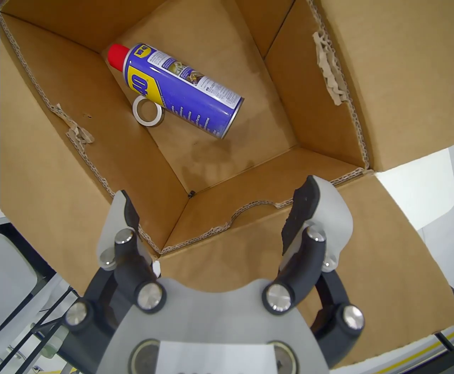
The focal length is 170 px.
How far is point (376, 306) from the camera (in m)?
0.102
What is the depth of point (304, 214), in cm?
8.0
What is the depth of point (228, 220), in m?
0.188
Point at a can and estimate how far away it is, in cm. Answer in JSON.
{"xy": [181, 88], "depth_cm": 21.2}
